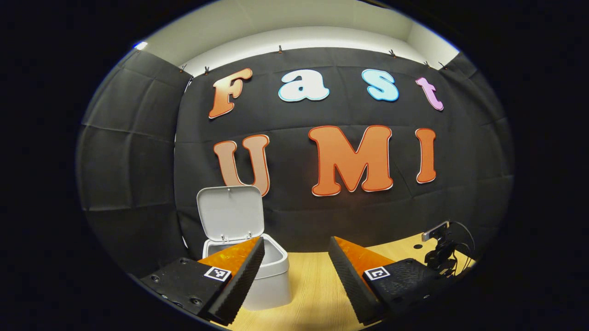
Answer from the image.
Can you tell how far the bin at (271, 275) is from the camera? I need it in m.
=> Approximately 0.295 m.
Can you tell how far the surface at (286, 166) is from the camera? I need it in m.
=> Approximately 0.609 m.
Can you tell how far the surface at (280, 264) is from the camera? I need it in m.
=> Approximately 0.302 m.
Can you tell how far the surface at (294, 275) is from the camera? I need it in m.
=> Approximately 0.518 m.
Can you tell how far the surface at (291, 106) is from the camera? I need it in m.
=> Approximately 0.606 m.
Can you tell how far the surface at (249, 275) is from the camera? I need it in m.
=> Approximately 0.081 m.
